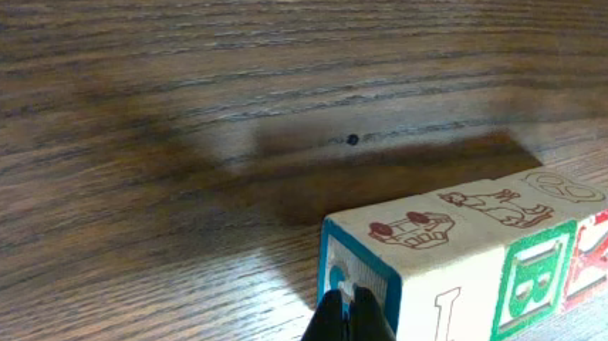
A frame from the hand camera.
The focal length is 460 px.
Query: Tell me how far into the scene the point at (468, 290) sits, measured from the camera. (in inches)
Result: about 3.8 in
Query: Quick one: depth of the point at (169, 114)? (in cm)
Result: about 8.7 cm
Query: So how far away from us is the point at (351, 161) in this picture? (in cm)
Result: about 11.0 cm
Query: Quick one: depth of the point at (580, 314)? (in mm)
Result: about 199 mm
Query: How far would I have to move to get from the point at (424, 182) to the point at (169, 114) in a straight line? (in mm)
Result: about 70 mm
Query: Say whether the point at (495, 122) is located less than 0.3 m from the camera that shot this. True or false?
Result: true
